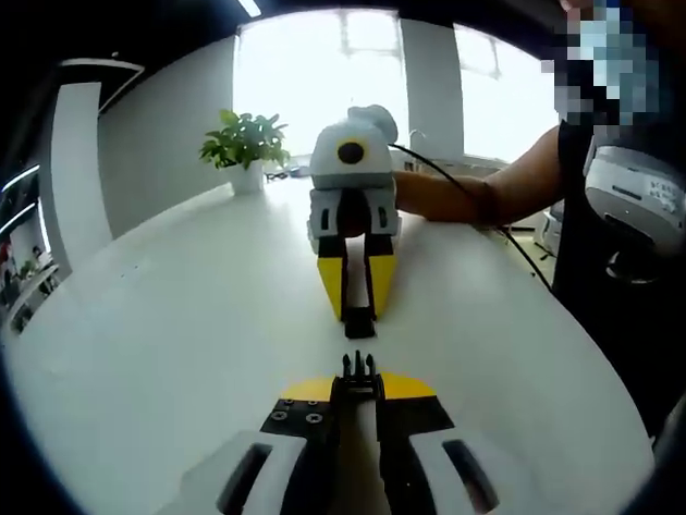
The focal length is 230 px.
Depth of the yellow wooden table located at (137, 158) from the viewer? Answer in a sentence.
I can't tell, because I don't see any yellow wooden table.
Quick one: depth of the white round table located at (176, 332)? Tell me briefly.
0.164 meters or so.
